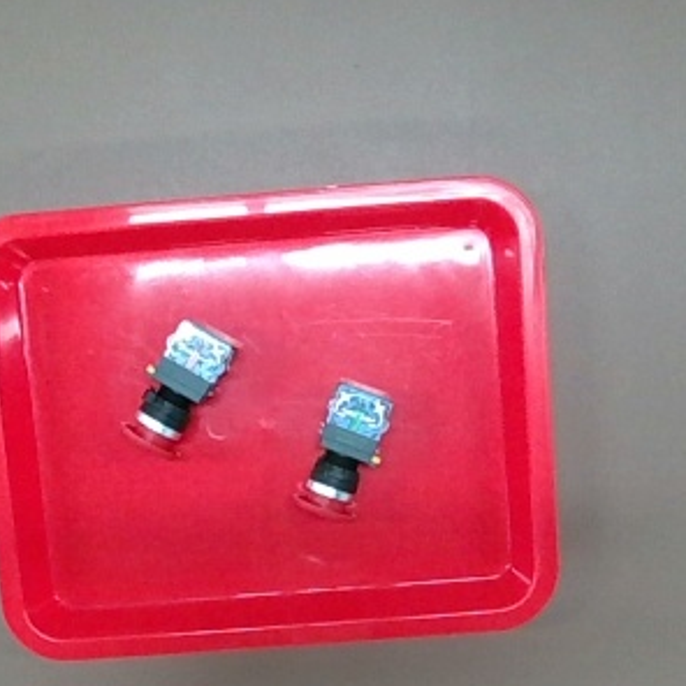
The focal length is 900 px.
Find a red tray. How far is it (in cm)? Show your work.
Location: (399, 288)
Opposite edges: (248, 199), (281, 642)
Span in the image = sqrt((281 - 248)^2 + (642 - 199)^2) = 444 px
Physical span: about 25.9 cm
Distance = focal length * physical span / span in the image = 900 * 25.9 / 444 = 52.5 cm
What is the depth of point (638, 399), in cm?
54.5
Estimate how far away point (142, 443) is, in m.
0.521
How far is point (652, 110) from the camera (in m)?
0.524
